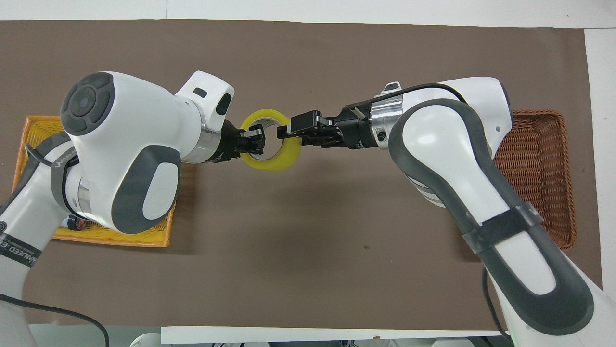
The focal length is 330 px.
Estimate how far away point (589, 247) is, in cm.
84.2
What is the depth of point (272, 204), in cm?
84.4
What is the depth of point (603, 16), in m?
0.89
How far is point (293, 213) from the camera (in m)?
0.85
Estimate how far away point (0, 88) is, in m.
0.88
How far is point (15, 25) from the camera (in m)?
0.89
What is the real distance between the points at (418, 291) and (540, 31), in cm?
76.1
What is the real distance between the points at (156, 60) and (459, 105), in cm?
80.7
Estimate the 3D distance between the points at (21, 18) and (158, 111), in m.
0.88
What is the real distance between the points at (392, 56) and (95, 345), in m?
1.81
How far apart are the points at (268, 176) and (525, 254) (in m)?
0.63
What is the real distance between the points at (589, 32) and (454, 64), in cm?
37.9
